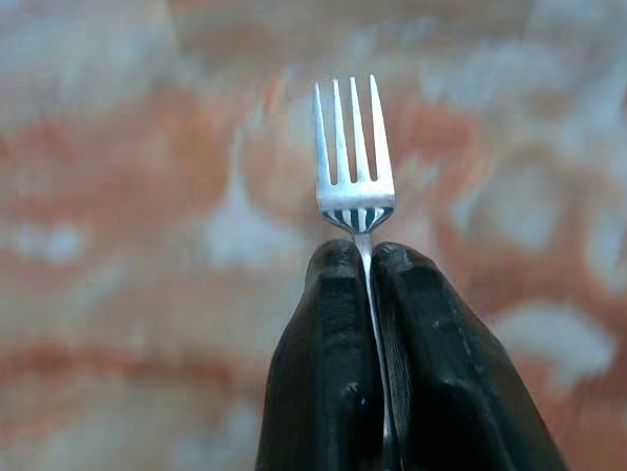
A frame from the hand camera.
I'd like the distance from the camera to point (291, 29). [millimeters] 265 millimeters
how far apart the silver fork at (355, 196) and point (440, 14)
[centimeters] 19.7 centimeters
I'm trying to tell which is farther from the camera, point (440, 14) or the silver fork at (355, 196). point (440, 14)
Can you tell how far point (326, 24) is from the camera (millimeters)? 266 millimeters
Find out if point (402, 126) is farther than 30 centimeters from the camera nope
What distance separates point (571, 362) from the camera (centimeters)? 11.2 centimeters
